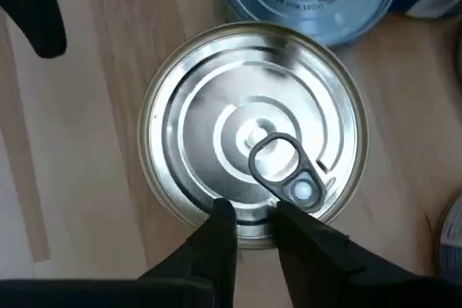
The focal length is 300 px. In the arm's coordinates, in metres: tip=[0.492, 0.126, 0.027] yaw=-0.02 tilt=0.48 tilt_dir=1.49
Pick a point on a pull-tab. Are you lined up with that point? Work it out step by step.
Pull-tab: pixel (285, 173)
Where the gripper would land: (258, 216)
Gap right in the image ~ 0.012 m
Gap up in the image ~ 0.016 m
Image right, in the arm's axes = (cos(yaw), sin(yaw)) = (cos(-0.02), sin(-0.02)) = (1.000, -0.020)
Image up, in the arm's axes = (-sin(yaw), cos(yaw)) = (0.020, 1.000)
Move = gap right * image right + gap up * image up = 0.012 * (1.000, -0.020) + 0.016 * (0.020, 1.000) = (0.012, 0.016) m
New position = tip + move = (0.492, 0.126) + (0.012, 0.016) = (0.504, 0.142) m
Distance to move = sqrt(0.012**2 + 0.016**2) = 0.02000 m
Lined up (within 0.02 m)? 0.02000 >= 0.02, so no
